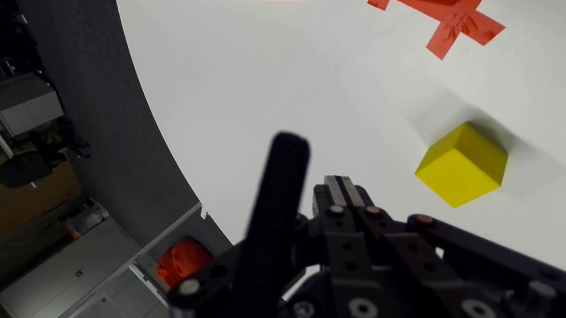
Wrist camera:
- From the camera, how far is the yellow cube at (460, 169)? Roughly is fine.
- 0.26 meters
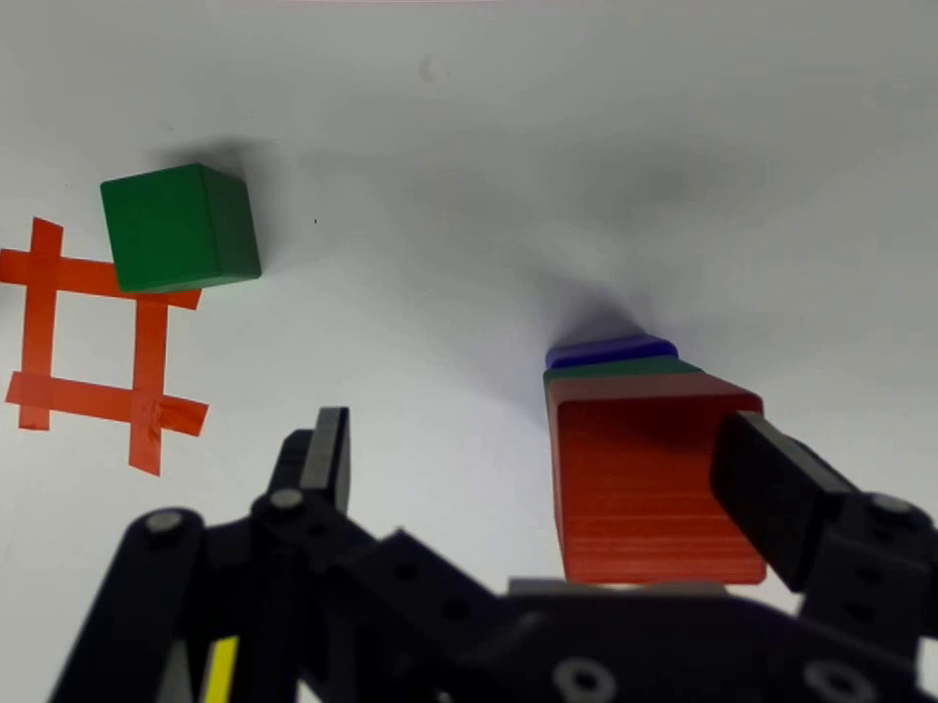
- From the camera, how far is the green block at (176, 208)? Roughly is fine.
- 0.29 meters
